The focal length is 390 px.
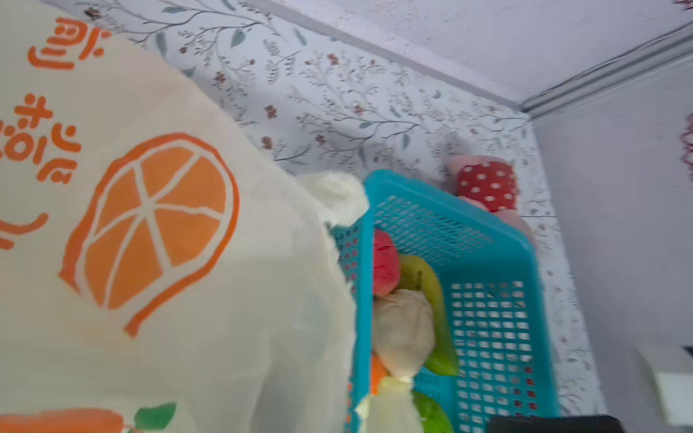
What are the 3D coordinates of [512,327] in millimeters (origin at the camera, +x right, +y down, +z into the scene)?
(178, 113, 505)

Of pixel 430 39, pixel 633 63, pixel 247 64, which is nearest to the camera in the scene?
pixel 247 64

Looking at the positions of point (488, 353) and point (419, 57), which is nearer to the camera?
point (488, 353)

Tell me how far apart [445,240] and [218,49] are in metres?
0.328

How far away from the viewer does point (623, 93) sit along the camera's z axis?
81.6 cm

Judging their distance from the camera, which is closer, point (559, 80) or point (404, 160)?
point (404, 160)

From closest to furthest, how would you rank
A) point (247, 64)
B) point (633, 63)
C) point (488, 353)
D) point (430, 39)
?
1. point (247, 64)
2. point (488, 353)
3. point (430, 39)
4. point (633, 63)

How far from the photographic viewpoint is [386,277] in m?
0.406

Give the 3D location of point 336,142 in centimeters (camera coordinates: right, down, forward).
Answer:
(-1.7, -8.7, 48.0)

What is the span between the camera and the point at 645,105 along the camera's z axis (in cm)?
79.3

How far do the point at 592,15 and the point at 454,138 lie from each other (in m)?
0.267

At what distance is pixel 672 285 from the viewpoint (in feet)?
2.487

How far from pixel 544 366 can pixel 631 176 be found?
1.576 feet

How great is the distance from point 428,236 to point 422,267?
3.3 cm

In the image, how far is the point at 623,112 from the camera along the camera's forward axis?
815mm

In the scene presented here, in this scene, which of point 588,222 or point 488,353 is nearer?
point 488,353

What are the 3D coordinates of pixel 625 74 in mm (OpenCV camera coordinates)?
(477, -241, 796)

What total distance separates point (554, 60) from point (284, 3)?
0.510m

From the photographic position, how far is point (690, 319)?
29.19 inches

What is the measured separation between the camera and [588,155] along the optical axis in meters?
0.853

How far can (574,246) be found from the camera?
86.0 centimetres

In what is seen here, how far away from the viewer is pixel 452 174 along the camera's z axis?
615 mm

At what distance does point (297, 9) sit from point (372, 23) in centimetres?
13.3
